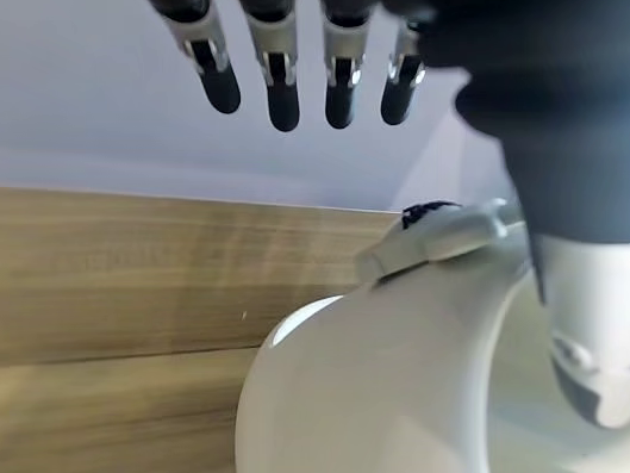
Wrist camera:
Estimate the camera's range to the surface at (586, 328).
Depth: 2.6in.
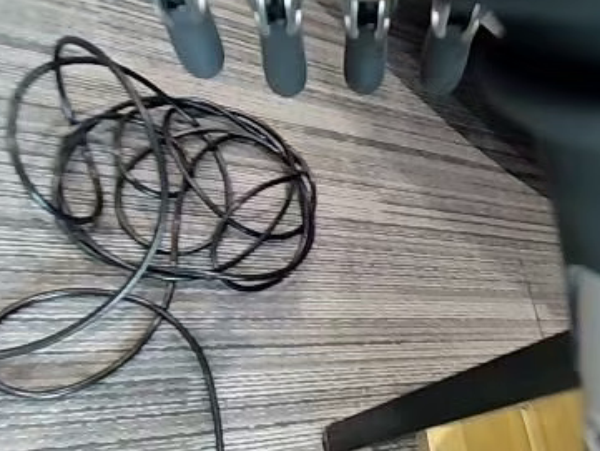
Estimate the camera's range to the surface at (383, 29).
Depth: 5.8in.
